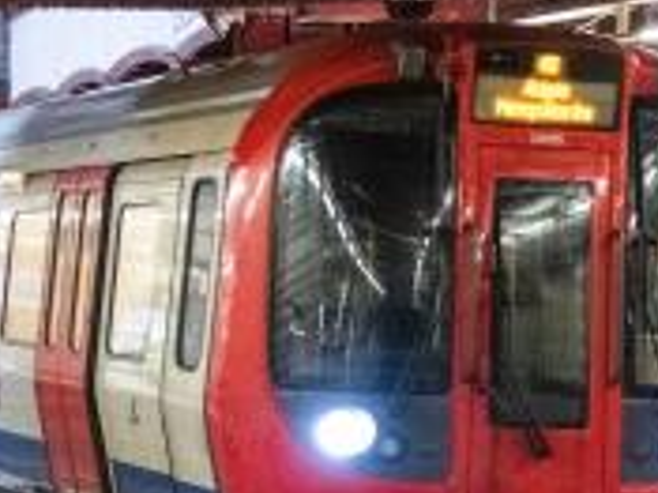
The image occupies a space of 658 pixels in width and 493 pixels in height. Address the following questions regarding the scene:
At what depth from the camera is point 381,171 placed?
9634 mm

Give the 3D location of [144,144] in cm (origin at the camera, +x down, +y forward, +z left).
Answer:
(-42, 1105, 76)

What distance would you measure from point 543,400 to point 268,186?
50.0 inches

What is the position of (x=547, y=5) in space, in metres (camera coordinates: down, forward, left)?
(-1.63, 17.67, -1.47)

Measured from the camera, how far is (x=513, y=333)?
31.5 ft

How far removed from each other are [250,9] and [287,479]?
30.2ft

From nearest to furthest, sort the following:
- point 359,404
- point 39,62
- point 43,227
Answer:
point 359,404 → point 43,227 → point 39,62

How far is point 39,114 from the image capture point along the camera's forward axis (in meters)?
13.0

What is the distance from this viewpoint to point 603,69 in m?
9.78

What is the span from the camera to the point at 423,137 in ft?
31.6

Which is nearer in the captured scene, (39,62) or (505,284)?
(505,284)

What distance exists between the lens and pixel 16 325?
12321mm

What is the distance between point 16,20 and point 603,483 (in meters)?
29.5

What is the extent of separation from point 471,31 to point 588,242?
892 millimetres

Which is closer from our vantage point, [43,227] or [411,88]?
[411,88]

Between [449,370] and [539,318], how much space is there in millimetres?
402

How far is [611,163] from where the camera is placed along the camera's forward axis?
9.75 meters

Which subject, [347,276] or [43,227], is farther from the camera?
[43,227]

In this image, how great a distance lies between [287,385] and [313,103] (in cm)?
102

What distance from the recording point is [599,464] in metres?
9.62

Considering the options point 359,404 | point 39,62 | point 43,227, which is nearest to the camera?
point 359,404

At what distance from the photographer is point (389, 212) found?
31.5 feet

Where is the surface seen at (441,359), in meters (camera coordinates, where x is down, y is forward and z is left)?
(0.41, 9.54, -0.41)
